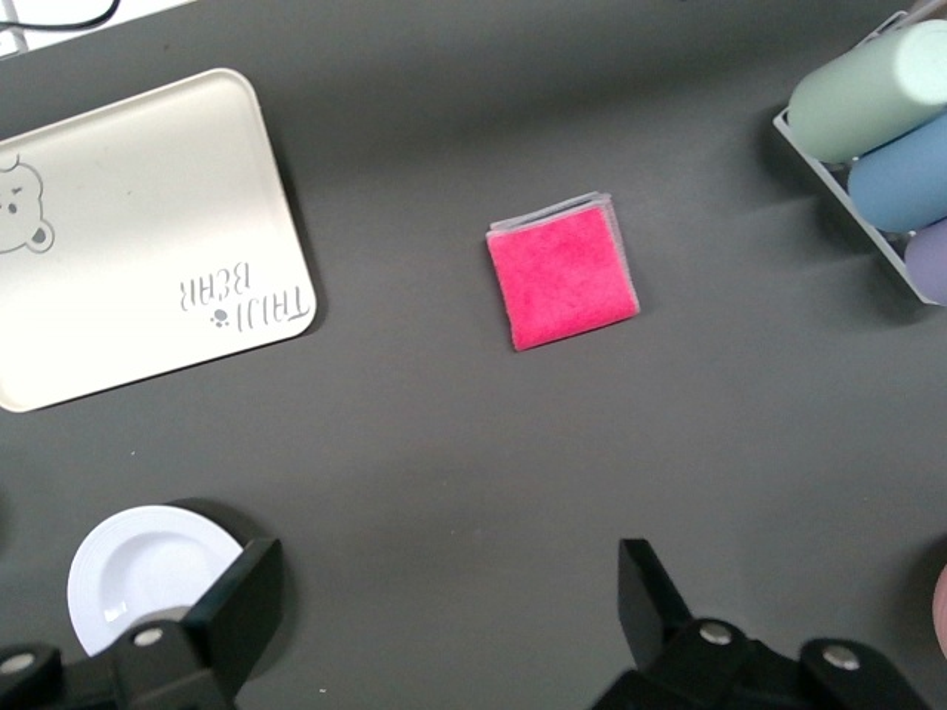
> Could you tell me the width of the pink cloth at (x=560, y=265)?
Best guess: 0.117m.
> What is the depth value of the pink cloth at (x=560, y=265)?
Depth: 0.531m.
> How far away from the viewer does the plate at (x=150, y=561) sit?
That's 0.624m.
